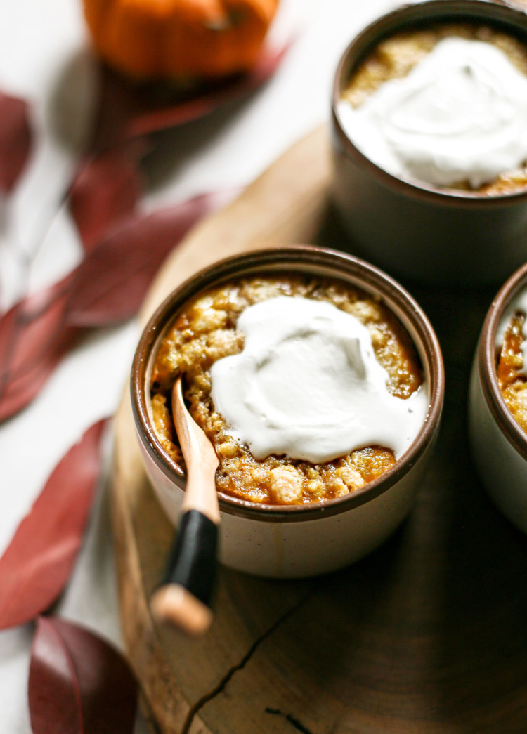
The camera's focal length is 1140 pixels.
How much distance lies between the ceramic ramekin at (310,522) and the cream swirl at (310,385), point to point?
A. 129 mm
B. 44 mm
C. 223 mm
D. 75 mm
B. 44 mm
What depth would a depth sensor at the camera report for the ceramic ramekin at (310,522)?
A. 173 mm
B. 312 mm
C. 96 mm
B. 312 mm
Can you tell if the dessert in ramekin at (281,484) is more than 710 mm away from the camera?
A. Yes
B. No
B. No
Is pixel (251,442) farther from the camera than pixel (187,584), or is it the other way around?
A. pixel (251,442)
B. pixel (187,584)
A. pixel (251,442)
Based on this photo, what's the distance between the dessert in ramekin at (281,484) and the baked crumb crust at (224,339)?
A. 25 mm
B. 51 mm
C. 12 mm
D. 6 mm
B. 51 mm
Measure the straight-line distance from pixel (346,283) to pixel (431,168).
A. 88 mm
B. 146 mm
C. 53 mm
D. 32 mm
C. 53 mm
